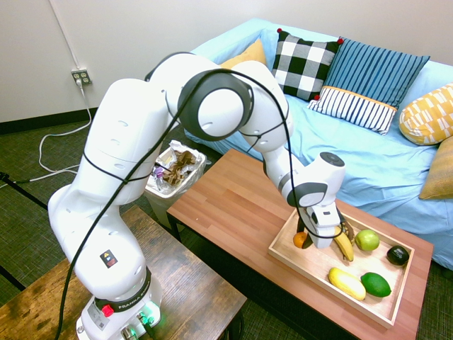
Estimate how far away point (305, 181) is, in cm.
71.9
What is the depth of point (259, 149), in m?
0.58
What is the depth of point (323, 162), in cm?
73.5
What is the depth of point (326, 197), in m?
0.74
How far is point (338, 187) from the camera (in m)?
0.77
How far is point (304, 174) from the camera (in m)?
0.73
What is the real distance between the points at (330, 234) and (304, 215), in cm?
12.2
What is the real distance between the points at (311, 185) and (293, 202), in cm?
6.2
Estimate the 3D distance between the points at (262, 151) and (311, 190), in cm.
21.4
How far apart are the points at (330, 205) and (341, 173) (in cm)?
11.3
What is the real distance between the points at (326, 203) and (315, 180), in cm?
11.3
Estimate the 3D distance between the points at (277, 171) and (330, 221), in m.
0.20
